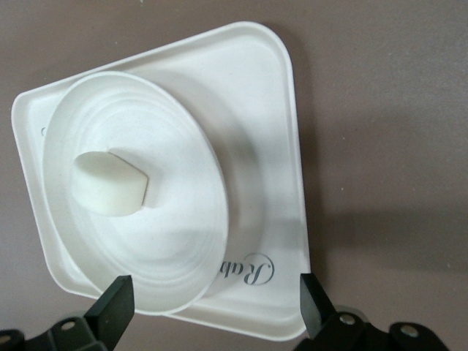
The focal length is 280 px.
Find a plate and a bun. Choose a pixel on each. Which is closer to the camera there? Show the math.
Plate: pixel (172, 219), depth ≈ 23.8 cm
Bun: pixel (110, 183), depth ≈ 20.9 cm
Depths: 20.9 < 23.8
Closer to the camera: bun
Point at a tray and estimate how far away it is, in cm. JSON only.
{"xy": [267, 132], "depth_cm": 18.9}
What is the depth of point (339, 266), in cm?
18.9
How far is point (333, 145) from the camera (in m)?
0.175
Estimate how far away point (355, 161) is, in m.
0.172
